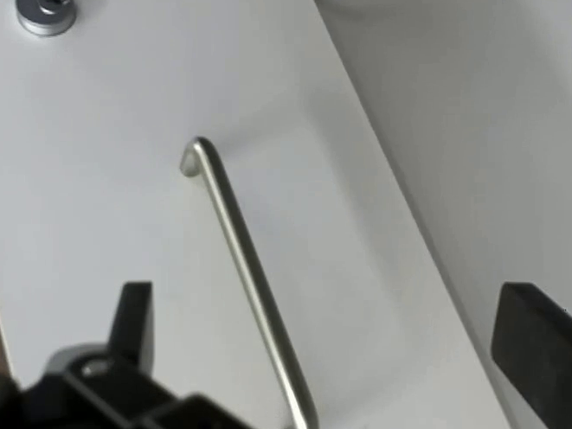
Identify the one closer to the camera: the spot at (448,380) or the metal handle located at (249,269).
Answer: That's the metal handle located at (249,269).
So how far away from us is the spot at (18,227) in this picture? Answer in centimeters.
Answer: 21.5 centimeters or so.
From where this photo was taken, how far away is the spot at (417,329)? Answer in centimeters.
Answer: Around 24.5 centimeters.
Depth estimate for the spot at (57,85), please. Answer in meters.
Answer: 0.237 meters.
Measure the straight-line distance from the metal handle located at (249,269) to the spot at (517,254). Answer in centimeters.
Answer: 21.2 centimeters or so.
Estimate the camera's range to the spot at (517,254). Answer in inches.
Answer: 14.2 inches from the camera.
